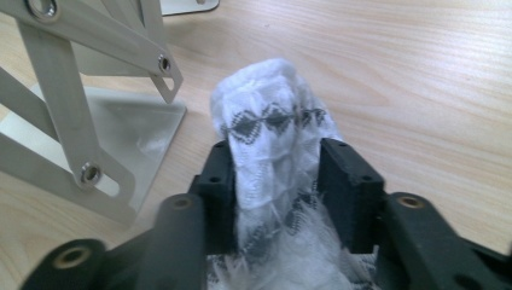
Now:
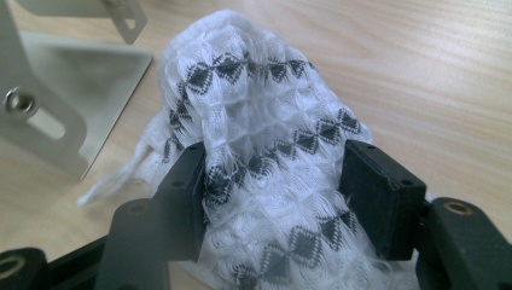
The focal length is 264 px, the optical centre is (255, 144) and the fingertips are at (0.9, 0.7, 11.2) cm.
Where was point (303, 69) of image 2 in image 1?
[323, 118]
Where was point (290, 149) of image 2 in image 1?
[310, 199]
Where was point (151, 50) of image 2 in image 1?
[185, 100]
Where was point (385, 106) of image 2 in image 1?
[403, 155]
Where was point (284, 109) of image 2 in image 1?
[306, 157]
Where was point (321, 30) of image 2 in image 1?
[340, 79]
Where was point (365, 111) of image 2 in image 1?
[385, 161]
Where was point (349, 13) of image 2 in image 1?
[366, 61]
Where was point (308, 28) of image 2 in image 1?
[328, 76]
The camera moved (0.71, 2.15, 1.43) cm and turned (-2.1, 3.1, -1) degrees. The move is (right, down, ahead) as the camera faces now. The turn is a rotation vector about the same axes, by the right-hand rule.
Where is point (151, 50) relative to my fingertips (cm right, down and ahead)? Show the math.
Same point in image 1: (185, 100)
Lens distortion: small
Without the rotation = (185, 100) rotated by (2.1, -3.1, 1) degrees = (170, 88)
Disparity in y = 88 - 50 = 38 px
Pixels from centre = 88 - 144 = -56 px
Depth = (focal length · move down - pixels from centre · move ahead) / disparity = (264 · 2.15 - (-56) · 1.43) / 38 = (567.6 - (-80.08)) / 38 = 647.68 / 38 = 17.0 cm
Right of the camera = (x - centre x) · depth / focal length = (151 - 255) · 17.0 / 264 = -6.7 cm
Down from the camera = (y - centre y) · depth / focal length = (50 - 144) · 17.0 / 264 = -6.1 cm
From the fingertips = (right, down, depth) - fingertips = (-6.7, -6.1, 17.0) - (0.9, 0.7, 11.2) = (-7.6, -6.8, 5.8) cm
Between the fingers? no
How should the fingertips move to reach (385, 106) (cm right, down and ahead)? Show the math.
Same point in image 1: (403, 155)
Lens distortion: small
Without the rotation = (403, 155) rotated by (2.1, -3.1, 1) degrees = (385, 148)
Disparity in y = 148 - 106 = 42 px
Pixels from centre = 148 - 144 = 4 px
Depth = (focal length · move down - pixels from centre · move ahead) / disparity = (264 · 2.15 - 4 · 1.43) / 42 = (567.6 - 5.72) / 42 = 561.88 / 42 = 13.4 cm
Right of the camera = (x - centre x) · depth / focal length = (385 - 255) · 13.4 / 264 = 6.6 cm
Down from the camera = (y - centre y) · depth / focal length = (106 - 144) · 13.4 / 264 = -1.9 cm
From the fingertips = (right, down, depth) - fingertips = (6.6, -1.9, 13.4) - (0.9, 0.7, 11.2) = (5.7, -2.6, 2.2) cm
Between the fingers? no
